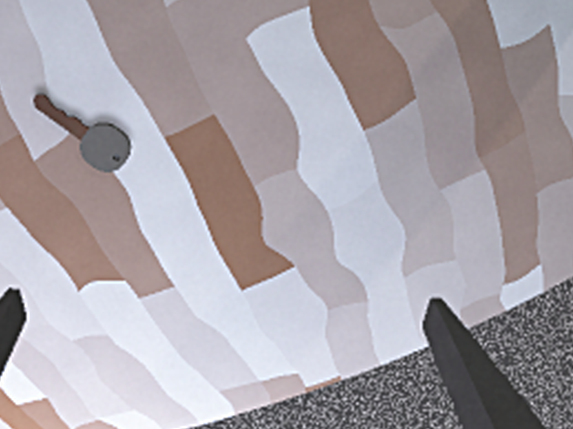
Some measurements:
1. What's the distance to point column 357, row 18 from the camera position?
22.6 cm.
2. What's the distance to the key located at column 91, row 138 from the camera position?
23.7 cm.
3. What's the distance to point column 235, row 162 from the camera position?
25.7 cm.
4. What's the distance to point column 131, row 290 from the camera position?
29.3 cm.
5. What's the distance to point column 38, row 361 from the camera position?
31.9 cm.
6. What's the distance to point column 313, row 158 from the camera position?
26.2 cm.
